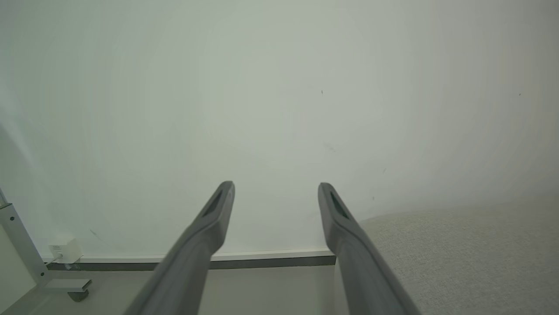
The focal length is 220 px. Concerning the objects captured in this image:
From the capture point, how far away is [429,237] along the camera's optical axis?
347 mm

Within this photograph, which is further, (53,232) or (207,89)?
(53,232)

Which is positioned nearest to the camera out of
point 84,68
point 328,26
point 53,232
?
point 328,26

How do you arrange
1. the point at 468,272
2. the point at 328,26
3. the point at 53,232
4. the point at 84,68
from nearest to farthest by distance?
the point at 468,272 < the point at 328,26 < the point at 84,68 < the point at 53,232

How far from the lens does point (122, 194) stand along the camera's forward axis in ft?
2.39

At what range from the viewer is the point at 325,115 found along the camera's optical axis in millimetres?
604

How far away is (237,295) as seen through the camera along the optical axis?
70.1 cm

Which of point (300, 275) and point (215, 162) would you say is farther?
point (300, 275)

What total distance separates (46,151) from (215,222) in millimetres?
982

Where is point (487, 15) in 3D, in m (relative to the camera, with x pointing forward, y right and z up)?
(0.492, 0.518, 0.395)

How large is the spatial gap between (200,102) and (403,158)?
2.021 feet

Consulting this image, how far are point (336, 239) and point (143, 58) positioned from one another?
0.72m

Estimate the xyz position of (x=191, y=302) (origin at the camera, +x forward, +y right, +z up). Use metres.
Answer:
(0.065, -0.027, -0.039)

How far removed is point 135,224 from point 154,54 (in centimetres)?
57.5

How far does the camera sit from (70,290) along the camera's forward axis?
0.69 metres

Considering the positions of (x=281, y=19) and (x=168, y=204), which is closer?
(x=281, y=19)

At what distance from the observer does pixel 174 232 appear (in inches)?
30.37

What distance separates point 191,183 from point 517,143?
1.00 metres

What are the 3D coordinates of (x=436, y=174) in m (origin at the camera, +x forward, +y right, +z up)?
(0.643, 0.482, -0.002)

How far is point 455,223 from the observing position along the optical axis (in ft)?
1.20

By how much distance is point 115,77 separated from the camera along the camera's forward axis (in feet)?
1.97

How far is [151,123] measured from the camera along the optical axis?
2.097 ft

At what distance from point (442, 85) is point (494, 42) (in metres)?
0.16
